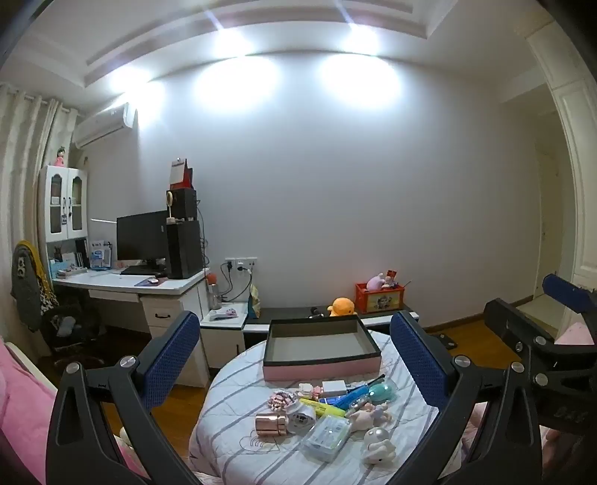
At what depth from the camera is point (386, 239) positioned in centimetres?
165.2

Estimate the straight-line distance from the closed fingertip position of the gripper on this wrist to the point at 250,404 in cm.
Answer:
39.5

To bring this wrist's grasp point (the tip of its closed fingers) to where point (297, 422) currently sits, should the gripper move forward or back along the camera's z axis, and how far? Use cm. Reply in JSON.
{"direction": "forward", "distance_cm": 18.9}

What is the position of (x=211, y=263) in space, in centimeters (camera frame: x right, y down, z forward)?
(-61.8, 14.0, 166.7)

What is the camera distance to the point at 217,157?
1579mm

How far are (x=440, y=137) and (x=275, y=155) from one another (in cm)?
145.7

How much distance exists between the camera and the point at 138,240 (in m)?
1.475

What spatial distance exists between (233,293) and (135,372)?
1694 millimetres

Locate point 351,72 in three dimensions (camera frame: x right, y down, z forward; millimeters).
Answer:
(500, -1474, 1501)

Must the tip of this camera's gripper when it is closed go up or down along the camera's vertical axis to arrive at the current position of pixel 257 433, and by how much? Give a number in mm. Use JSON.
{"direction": "down", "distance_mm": 288}

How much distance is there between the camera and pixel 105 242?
1641 mm

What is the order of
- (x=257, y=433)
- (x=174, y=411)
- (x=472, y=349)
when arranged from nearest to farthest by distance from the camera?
(x=257, y=433), (x=174, y=411), (x=472, y=349)

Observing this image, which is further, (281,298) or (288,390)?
(281,298)

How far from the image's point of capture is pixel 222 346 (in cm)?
133.8

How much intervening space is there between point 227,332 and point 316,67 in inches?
84.44

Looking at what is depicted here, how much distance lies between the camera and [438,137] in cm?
155.6

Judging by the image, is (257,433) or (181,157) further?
(181,157)

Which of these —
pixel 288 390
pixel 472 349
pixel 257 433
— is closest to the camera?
pixel 257 433

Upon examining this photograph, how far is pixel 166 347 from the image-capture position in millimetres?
83

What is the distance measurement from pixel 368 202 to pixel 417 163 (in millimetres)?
572

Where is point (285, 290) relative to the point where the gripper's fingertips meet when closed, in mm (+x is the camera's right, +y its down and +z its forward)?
(-58, 300, 1558)

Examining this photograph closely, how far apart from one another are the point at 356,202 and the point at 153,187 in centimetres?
162.5

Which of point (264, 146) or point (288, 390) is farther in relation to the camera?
point (264, 146)

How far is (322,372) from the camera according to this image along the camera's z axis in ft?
1.538

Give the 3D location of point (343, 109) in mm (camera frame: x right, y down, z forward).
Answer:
(392, -1066, 1543)

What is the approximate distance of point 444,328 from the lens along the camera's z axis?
5.672 feet

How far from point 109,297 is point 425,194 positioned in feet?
8.091
